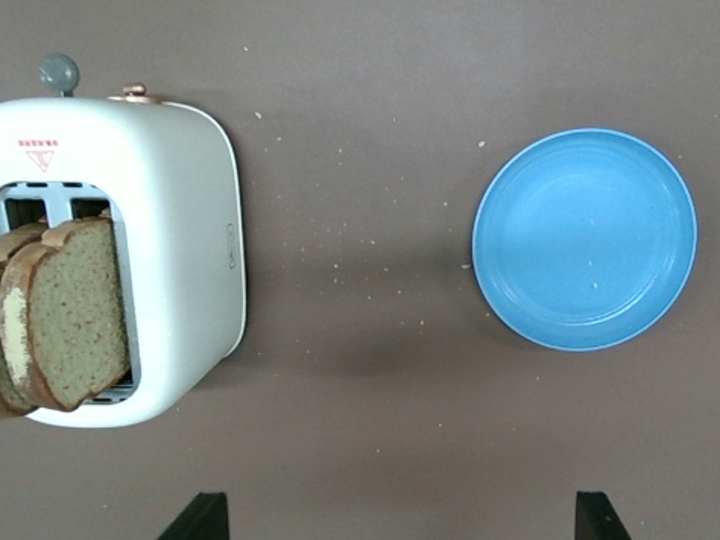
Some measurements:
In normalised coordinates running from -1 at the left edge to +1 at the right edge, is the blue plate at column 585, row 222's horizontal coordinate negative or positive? Positive
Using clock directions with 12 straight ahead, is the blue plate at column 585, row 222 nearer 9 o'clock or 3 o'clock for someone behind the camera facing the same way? 3 o'clock
